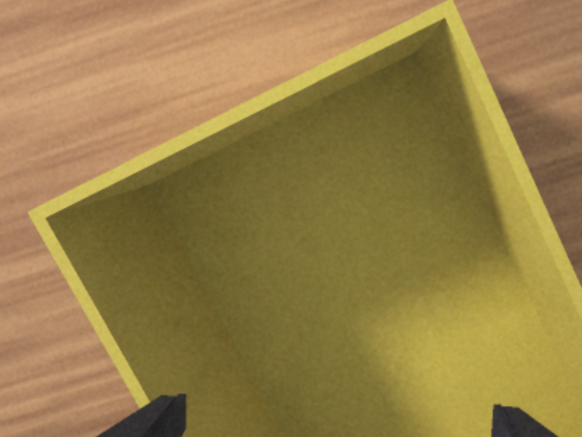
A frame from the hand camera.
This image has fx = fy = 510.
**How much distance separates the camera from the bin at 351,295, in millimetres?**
230 millimetres.

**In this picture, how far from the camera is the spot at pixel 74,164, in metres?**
0.239 metres.

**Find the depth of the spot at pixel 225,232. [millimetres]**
232 millimetres.

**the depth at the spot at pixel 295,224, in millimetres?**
227 millimetres.

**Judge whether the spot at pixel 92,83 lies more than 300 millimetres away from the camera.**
No.

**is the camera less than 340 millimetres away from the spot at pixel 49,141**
Yes.

